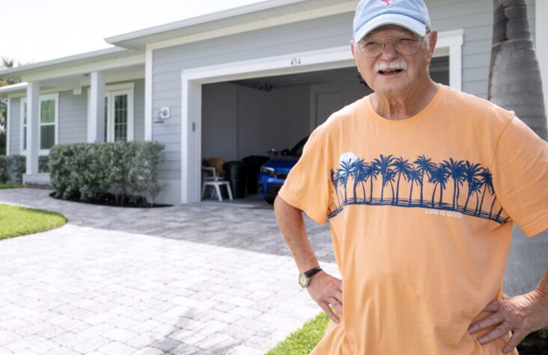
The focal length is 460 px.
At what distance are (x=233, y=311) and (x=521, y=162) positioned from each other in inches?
115

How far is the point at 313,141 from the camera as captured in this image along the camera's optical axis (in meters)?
1.58

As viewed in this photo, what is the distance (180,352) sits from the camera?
2.99 metres

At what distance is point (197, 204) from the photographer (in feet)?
33.1

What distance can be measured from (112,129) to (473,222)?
1367 centimetres

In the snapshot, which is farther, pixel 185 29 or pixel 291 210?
pixel 185 29

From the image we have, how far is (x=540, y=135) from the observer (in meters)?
2.96

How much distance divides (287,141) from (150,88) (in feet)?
22.1

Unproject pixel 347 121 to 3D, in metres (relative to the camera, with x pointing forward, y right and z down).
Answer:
(1.49, 0.24, -0.18)

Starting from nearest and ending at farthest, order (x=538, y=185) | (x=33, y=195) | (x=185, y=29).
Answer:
(x=538, y=185), (x=185, y=29), (x=33, y=195)

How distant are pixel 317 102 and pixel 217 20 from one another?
8194 mm

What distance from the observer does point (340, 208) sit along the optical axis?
4.94 feet

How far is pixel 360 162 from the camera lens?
55.4 inches

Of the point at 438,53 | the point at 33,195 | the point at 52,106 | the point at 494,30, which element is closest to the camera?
the point at 494,30

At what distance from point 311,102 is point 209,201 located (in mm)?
7407

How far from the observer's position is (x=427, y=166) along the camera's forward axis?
131 cm

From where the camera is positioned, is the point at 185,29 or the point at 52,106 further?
the point at 52,106

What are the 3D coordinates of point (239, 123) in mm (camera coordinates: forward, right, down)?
(14101, -1055, -1658)

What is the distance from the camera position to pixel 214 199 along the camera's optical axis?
37.7ft

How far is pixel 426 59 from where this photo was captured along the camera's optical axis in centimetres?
139

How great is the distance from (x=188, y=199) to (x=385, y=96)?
30.1 ft

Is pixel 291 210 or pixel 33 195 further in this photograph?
pixel 33 195

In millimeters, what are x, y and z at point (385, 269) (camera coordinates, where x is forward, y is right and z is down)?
(1305, 314, 257)
